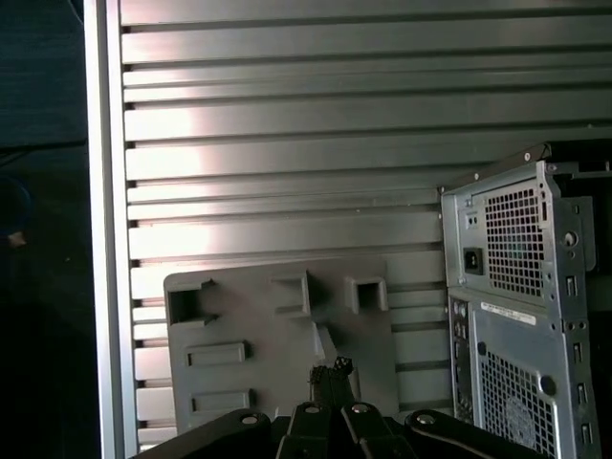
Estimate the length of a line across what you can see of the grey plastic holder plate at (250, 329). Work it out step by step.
True span ≈ 21.7 cm
Opposite edges: (171, 353), (392, 334)
Span in pixels = √((392 - 171)² + (353 - 334)²) = 222 px
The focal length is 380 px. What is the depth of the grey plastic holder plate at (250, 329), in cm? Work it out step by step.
Distance from the camera = focal length × true span / span in pixels = 380 × 21.7 / 222 = 37.1 cm
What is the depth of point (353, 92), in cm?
38.4
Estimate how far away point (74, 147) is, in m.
1.219
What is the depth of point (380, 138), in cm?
38.3
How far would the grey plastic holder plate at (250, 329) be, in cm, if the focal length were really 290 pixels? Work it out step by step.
Distance from the camera = focal length × true span / span in pixels = 290 × 21.7 / 222 = 28.3 cm
